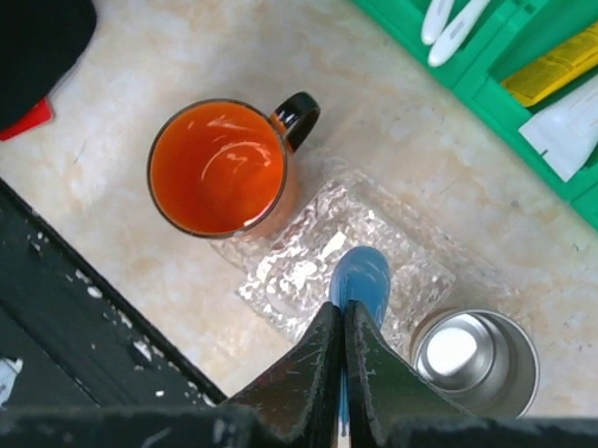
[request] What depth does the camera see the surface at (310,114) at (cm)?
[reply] 35.5 centimetres
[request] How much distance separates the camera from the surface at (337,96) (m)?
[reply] 0.415 metres
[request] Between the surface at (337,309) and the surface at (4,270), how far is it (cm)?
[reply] 38.5 centimetres
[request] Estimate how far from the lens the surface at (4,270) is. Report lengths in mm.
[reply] 433 millimetres
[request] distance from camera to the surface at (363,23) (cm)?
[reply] 41.7 centimetres
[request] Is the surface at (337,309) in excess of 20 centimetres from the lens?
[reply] No
